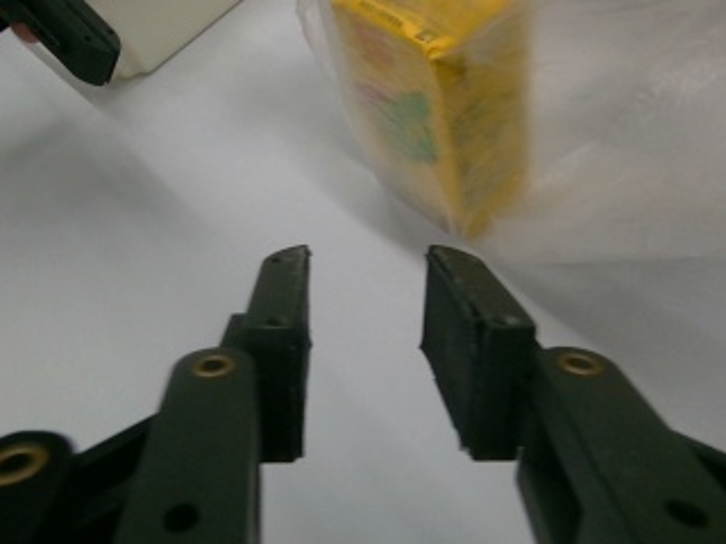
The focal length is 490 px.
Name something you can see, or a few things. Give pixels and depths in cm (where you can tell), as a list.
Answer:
- yellow carton (439, 103): 17.2 cm
- clear plastic bag (654, 125)

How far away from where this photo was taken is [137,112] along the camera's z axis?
38.1 cm

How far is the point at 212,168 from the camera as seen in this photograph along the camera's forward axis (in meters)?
0.322

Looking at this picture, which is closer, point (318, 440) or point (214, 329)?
point (318, 440)

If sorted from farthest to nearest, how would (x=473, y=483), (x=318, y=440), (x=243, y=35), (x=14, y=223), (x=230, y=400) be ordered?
1. (x=243, y=35)
2. (x=14, y=223)
3. (x=318, y=440)
4. (x=473, y=483)
5. (x=230, y=400)

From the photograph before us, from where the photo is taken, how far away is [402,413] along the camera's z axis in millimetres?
206

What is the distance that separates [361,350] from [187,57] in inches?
12.44

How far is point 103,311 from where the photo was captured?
0.282 m

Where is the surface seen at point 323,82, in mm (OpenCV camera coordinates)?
(-28, -131, 339)

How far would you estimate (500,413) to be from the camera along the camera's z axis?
0.260 feet

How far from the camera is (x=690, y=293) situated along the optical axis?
0.200 meters

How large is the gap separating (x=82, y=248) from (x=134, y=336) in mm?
92

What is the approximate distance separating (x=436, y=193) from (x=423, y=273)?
0.038m

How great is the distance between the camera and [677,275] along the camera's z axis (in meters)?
0.206

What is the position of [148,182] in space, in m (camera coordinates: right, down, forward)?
(-0.148, -0.062, 0.332)

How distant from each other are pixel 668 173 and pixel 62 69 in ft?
1.642

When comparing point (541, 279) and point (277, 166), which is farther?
point (277, 166)

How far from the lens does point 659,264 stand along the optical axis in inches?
8.29
